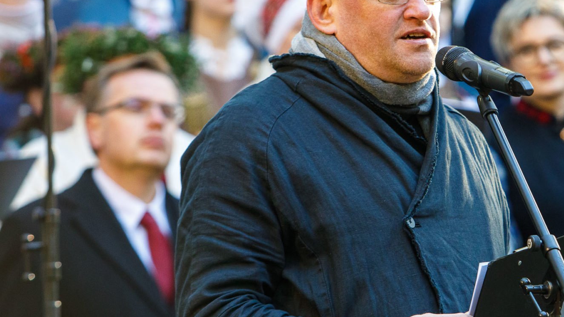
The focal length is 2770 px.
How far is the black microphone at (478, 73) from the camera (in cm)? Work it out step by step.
Edge pixels: (438, 50), (529, 95)
Physical size across the line of sight ≈ 24.3 cm
Apparent size = √((529 − 438)² + (95 − 50)²) = 102 px
Depth = focal length × physical size ÷ apparent size = 2770 × 24.3 ÷ 102 = 659.9 cm
